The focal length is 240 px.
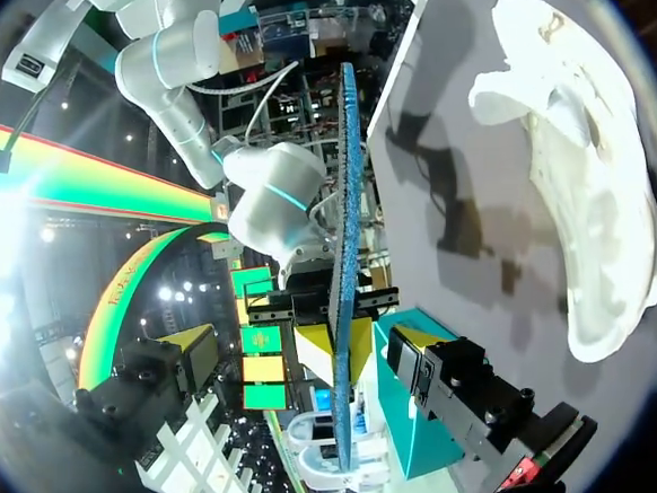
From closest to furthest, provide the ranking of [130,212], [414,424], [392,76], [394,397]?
[414,424], [392,76], [394,397], [130,212]

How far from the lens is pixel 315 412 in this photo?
17.253 feet

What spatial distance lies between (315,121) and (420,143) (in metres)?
2.197

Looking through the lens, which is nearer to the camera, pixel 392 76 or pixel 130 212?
pixel 392 76

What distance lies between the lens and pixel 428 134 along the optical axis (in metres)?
0.420

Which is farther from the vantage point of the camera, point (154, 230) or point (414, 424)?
point (154, 230)

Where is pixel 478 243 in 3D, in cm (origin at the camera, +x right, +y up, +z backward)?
(24.5, 0.5, -33.5)

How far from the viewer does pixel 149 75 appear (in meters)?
0.215

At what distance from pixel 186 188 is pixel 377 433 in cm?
717.1

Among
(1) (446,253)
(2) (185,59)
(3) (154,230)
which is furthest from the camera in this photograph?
(3) (154,230)

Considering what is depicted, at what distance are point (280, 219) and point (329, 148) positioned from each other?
2358mm

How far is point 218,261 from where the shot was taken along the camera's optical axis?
6354 mm

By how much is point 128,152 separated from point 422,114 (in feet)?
17.598

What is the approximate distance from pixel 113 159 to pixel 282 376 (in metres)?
6.944

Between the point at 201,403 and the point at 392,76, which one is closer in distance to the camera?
the point at 392,76

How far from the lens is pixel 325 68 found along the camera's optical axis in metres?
2.183

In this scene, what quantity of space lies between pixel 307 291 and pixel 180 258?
575.0 cm

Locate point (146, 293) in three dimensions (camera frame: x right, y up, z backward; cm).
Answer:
(-355.2, -95.9, -362.7)

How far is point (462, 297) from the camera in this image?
0.402 meters

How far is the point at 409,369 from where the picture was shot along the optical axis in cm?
8.7

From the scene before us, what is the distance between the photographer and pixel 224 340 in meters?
6.100

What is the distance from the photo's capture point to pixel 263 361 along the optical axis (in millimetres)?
6365

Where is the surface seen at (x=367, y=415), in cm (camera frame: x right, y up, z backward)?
(93.8, -377.1, -430.8)
